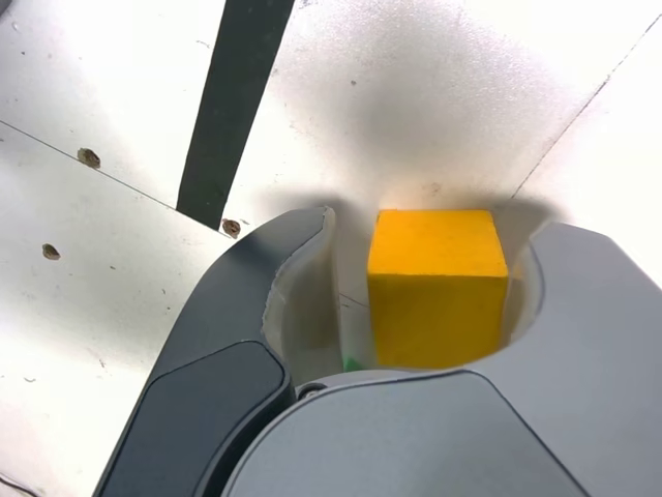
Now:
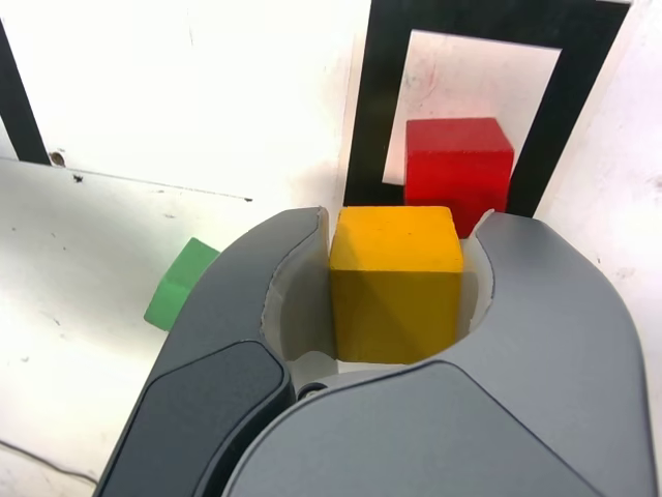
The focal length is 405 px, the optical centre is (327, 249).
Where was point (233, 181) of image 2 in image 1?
hidden
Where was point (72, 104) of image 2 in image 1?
[300, 186]
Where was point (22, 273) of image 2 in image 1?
[89, 309]
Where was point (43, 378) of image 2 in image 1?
[42, 402]
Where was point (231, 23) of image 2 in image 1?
[582, 198]
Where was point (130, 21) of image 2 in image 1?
[455, 142]
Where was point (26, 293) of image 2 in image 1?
[80, 327]
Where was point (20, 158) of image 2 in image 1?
[177, 208]
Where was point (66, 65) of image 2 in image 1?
[325, 147]
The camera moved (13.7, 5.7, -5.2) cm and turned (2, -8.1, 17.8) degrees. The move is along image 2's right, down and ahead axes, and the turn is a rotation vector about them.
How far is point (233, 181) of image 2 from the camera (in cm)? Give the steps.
Same point in image 1: hidden, so can't triangulate
Depth by eye ≈ 21.9 cm
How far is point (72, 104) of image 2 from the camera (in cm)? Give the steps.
Same point in image 1: (300, 186)
Lens distortion: small
Corrected for the turn = (300, 186) rotated by (-2, 8.1, -17.8) degrees = (341, 203)
Shift in x = 341 - 72 = 269 px
Pixels from centre = 341 - 327 = 14 px
Depth = (focal length × move right - pixels from centre × move ahead) / shift = (405 × 13.7 - 14 × (-5.2)) / 269 = (5548.5 - (-72.8)) / 269 = 5621.3 / 269 = 20.9 cm
